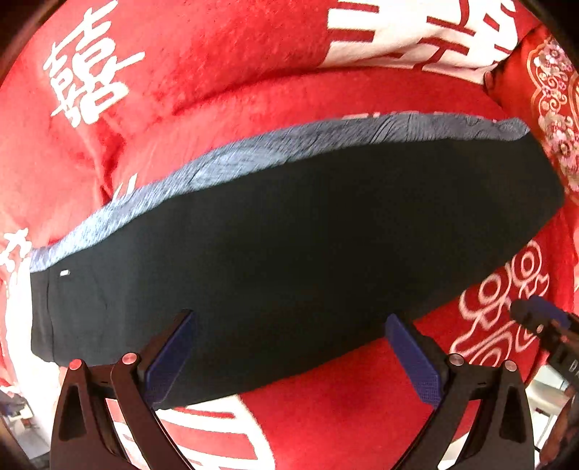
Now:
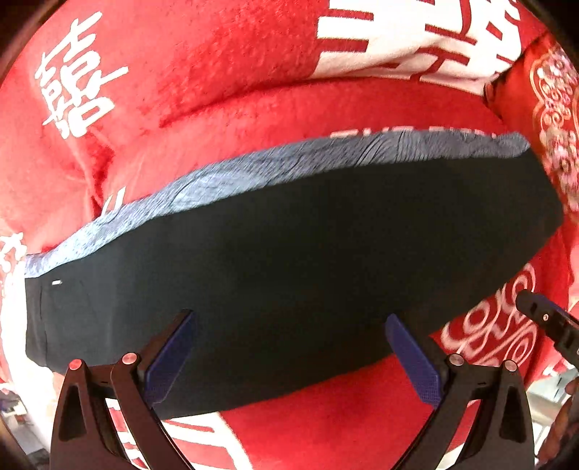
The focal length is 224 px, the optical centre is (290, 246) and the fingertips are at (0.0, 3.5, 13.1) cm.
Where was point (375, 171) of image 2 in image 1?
[388, 149]
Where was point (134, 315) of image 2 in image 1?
[145, 304]
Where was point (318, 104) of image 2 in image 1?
[329, 90]
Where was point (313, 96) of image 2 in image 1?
[324, 84]
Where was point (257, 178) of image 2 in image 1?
[278, 154]
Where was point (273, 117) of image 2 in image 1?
[287, 102]
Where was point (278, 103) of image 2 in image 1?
[290, 90]
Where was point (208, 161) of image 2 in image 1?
[225, 142]
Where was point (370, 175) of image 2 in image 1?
[384, 152]
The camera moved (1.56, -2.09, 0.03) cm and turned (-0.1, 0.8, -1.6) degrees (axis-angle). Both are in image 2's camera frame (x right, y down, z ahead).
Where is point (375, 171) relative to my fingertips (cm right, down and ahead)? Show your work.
In image 1: (388, 149)
Lens distortion: too large to triangulate
Estimated depth ≈ 17.6 cm
Right of the camera ≈ 7.4 cm
Down from the camera ≈ -6.5 cm
From the fingertips = (right, down, depth) - fingertips = (7.4, -6.5, 17.6) - (0.0, 3.5, 13.1) = (7.4, -10.0, 4.5) cm
Would the fingertips close on that exact spot? no
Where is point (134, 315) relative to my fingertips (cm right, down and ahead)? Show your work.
In image 1: (145, 304)
Lens distortion: too large to triangulate
Estimated depth ≈ 16.3 cm
Right of the camera ≈ -14.4 cm
Down from the camera ≈ 6.4 cm
From the fingertips = (right, down, depth) - fingertips = (-14.4, 6.4, 16.3) - (0.0, 3.5, 13.1) = (-14.4, 2.9, 3.2) cm
Would the fingertips close on that exact spot? no
